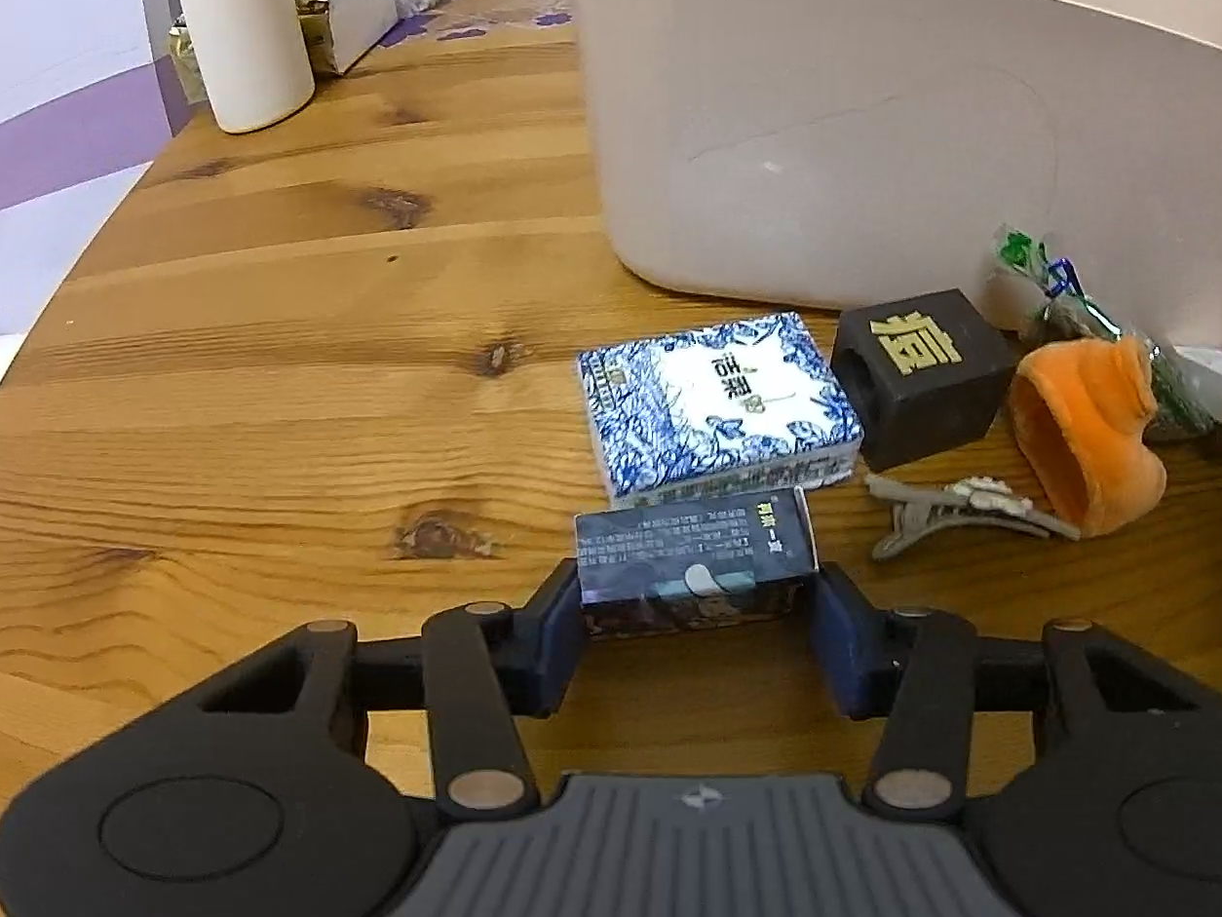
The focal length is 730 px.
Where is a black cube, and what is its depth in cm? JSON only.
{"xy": [926, 377], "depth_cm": 17.4}
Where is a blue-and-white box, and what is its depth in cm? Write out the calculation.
Position in the image: (716, 416)
Edge pixels: (593, 439), (842, 391)
Apparent span = sqrt((842 - 593)^2 + (439 - 391)^2) = 254 px
Physical span ≈ 6.4 cm
Depth = focal length * physical span / apparent span = 730 * 6.4 / 254 = 18.4 cm
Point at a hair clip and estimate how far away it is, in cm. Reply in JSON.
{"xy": [965, 514], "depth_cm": 17.8}
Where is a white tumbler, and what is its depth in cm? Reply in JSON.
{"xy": [239, 26], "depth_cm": 29.1}
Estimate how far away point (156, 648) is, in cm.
14.8
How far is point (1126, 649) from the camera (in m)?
0.083
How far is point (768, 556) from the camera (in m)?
0.144
